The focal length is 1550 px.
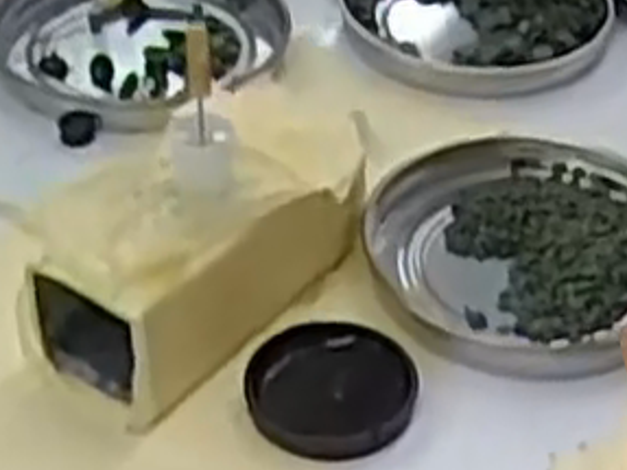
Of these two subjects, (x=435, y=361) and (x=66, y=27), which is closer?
(x=435, y=361)

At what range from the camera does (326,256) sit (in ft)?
1.176

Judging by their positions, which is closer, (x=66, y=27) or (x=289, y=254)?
(x=289, y=254)

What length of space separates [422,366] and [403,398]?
0.040 feet

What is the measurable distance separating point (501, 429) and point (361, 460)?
3.1 centimetres

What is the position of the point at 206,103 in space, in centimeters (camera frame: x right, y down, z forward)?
(-2.2, -2.8, 33.6)

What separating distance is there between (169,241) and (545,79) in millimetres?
148

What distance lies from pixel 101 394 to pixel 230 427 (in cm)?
2.9

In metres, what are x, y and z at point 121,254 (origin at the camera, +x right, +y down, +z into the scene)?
(-0.038, 0.004, 0.322)

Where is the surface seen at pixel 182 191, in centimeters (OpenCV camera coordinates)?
(-2.7, -0.9, 33.3)

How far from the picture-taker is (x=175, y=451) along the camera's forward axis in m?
0.327

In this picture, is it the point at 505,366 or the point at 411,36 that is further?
the point at 411,36

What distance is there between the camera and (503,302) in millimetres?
361

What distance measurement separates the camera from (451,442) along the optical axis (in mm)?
324

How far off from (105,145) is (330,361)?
0.102 meters

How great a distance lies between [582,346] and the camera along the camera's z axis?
0.345m

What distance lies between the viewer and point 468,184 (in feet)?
1.292

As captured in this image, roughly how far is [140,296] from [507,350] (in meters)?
0.082

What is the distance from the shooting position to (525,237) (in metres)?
0.372

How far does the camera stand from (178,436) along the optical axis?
0.329 m

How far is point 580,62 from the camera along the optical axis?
435 mm
